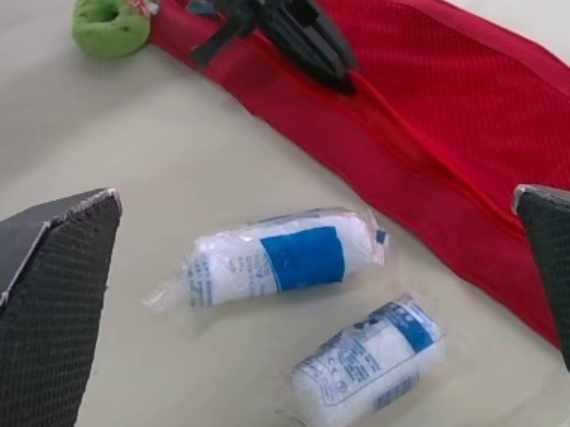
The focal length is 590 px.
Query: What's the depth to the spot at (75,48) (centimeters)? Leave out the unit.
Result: 41.2
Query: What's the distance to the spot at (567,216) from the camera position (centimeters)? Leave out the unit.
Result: 8.8
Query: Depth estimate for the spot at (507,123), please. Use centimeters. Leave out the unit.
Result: 35.1
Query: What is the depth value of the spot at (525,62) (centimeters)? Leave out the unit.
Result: 38.9
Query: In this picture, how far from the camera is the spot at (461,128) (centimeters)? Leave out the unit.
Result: 34.7
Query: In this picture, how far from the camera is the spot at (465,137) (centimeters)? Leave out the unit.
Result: 34.2
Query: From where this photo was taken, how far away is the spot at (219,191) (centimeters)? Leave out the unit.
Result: 32.9
